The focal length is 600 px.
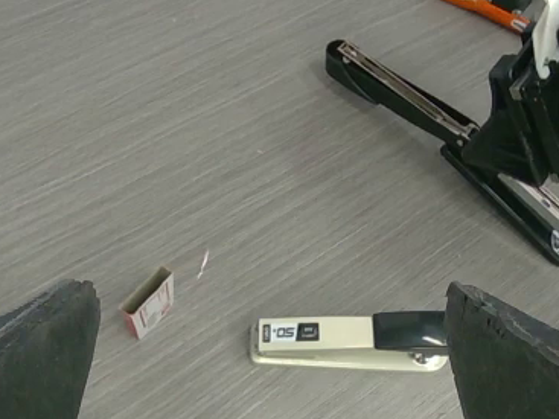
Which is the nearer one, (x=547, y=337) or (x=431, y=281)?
(x=547, y=337)

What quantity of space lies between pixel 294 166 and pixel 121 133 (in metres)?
0.149

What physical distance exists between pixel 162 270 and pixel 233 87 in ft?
0.701

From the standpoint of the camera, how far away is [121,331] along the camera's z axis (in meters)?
0.437

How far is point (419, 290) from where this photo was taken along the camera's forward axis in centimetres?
48.3

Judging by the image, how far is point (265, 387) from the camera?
0.434 metres

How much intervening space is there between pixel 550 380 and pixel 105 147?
453 mm

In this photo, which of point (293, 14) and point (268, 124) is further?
point (293, 14)

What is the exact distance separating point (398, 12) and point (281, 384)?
0.387 metres

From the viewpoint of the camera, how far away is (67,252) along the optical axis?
456 millimetres

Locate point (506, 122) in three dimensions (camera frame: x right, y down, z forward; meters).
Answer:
(0.160, -0.061, 0.420)

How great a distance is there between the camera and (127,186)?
0.485m

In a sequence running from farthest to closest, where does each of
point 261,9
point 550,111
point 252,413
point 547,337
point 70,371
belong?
point 261,9, point 252,413, point 550,111, point 70,371, point 547,337

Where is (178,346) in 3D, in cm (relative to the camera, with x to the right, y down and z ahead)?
(-7.4, 10.1, 43.8)

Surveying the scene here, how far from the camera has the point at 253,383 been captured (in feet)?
1.426

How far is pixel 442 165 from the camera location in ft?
1.762

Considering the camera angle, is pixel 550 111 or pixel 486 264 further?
pixel 486 264

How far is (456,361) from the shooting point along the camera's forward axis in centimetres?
13.9

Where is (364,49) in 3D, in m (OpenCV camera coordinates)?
(0.082, -0.154, 0.580)

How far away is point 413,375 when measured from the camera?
45.4 centimetres

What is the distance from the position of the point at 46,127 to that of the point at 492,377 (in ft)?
1.509

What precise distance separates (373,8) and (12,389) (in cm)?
57.2

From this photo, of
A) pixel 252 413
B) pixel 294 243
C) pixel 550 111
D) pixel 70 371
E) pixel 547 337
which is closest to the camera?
pixel 547 337
